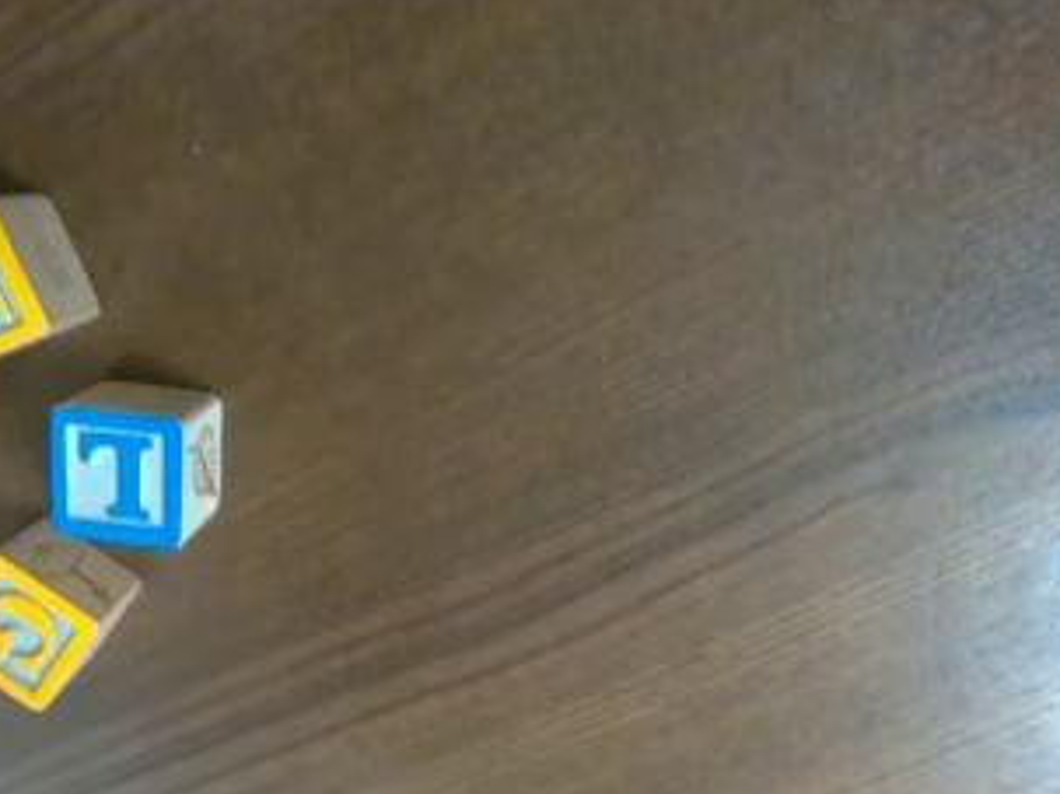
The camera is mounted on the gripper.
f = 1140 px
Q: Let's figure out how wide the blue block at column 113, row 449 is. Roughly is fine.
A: Just about 3cm.
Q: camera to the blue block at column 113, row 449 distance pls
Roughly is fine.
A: 25cm.
